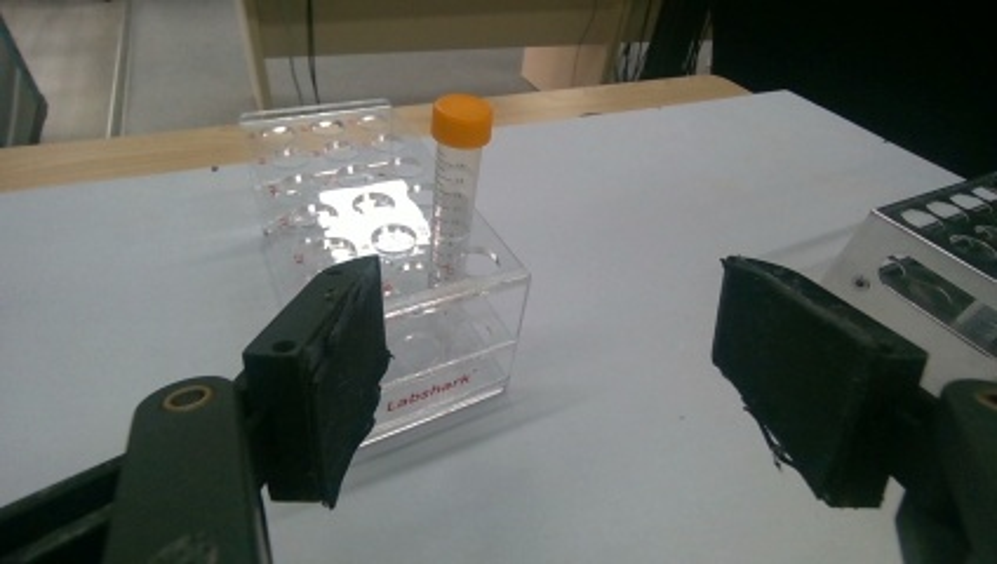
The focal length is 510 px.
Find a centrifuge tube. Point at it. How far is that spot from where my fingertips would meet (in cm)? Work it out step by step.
Where the fingertips would meet: pixel (543, 291), depth ≈ 11.2 cm
Centrifuge tube: pixel (462, 111), depth ≈ 17.3 cm
Forward = object depth - fingertip depth = 17.3 - 11.2 = 6.1 cm
Right of the fingertips ≈ -2.2 cm
Down from the fingertips ≈ -6.0 cm
Distance = √(forward² + right² + down²) = √(6.1² + (-2.2)² + (-6.0)²) = 8.8 cm
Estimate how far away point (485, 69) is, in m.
2.372
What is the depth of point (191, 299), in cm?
25.7
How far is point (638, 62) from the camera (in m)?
1.768
